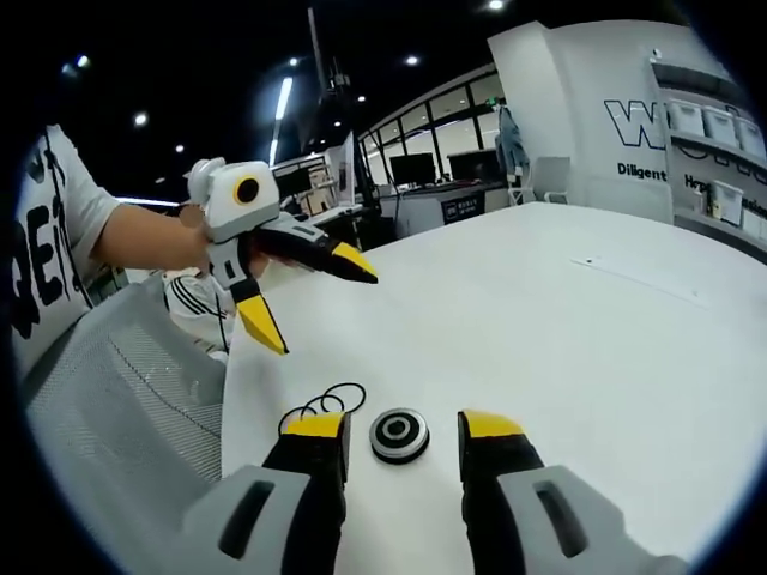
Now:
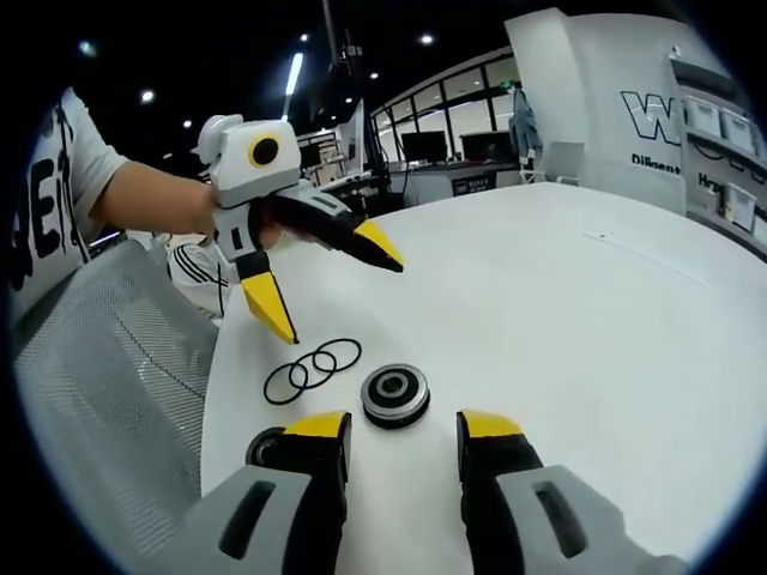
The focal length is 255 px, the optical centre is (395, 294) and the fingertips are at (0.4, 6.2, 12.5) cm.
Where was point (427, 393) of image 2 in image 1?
[427, 433]
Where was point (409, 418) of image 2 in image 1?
[411, 456]
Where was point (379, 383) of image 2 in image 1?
[385, 426]
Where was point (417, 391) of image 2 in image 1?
[418, 432]
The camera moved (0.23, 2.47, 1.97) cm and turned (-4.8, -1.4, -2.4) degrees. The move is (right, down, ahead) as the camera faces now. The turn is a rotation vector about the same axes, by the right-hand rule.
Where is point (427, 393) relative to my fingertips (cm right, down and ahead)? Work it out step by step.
In image 1: (427, 433)
Lens distortion: too large to triangulate
Depth: about 14.6 cm
Right of the camera: about 1.9 cm
Down from the camera: about 6.1 cm
Offset = (right, down, depth) - fingertips = (1.9, 6.1, 14.6) - (0.4, 6.2, 12.5) = (1.5, -0.1, 2.1) cm
If I closed now, would that point be between the fingertips? no
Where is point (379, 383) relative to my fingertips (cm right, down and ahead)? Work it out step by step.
In image 1: (385, 426)
Lens distortion: too large to triangulate
Depth: about 15.2 cm
Right of the camera: about -1.0 cm
Down from the camera: about 5.6 cm
Offset = (right, down, depth) - fingertips = (-1.0, 5.6, 15.2) - (0.4, 6.2, 12.5) = (-1.4, -0.6, 2.7) cm
If I closed now, would that point be between the fingertips? no
